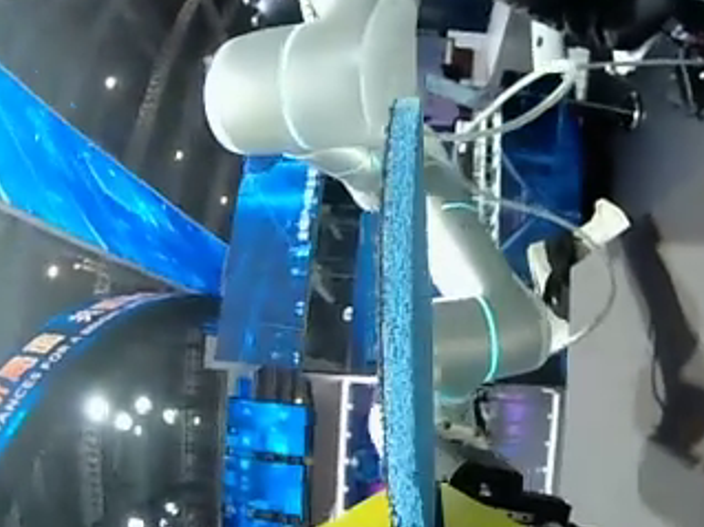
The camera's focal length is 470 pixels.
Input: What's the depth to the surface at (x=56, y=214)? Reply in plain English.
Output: Around 12.6 ft.
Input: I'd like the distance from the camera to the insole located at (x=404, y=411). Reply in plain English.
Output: The insole located at (x=404, y=411) sits about 0.3 ft away.
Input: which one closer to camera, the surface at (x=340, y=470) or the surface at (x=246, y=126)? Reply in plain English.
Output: Pretty sure it's the surface at (x=246, y=126).
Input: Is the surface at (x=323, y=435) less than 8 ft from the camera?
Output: no
